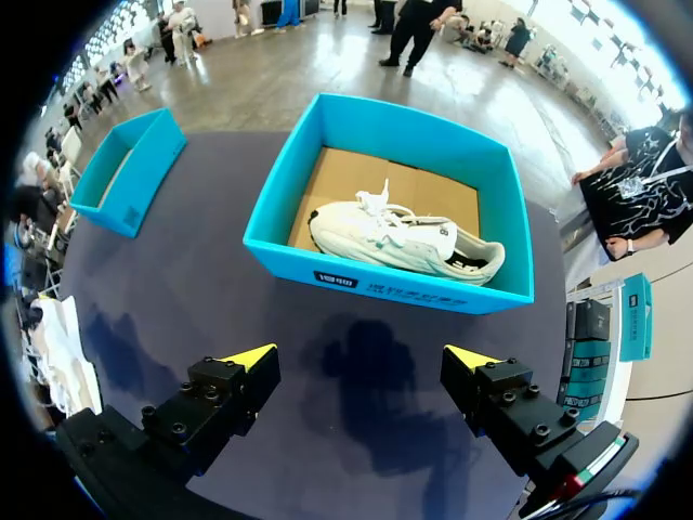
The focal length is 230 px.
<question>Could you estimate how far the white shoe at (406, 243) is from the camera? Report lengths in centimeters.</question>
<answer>28.2cm.</answer>
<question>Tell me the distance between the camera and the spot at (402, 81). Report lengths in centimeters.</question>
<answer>185.0cm.</answer>
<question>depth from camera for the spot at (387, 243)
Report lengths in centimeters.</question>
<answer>29.3cm.</answer>
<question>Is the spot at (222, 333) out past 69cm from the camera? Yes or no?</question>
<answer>No.</answer>
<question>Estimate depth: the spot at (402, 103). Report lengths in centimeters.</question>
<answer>169.7cm.</answer>
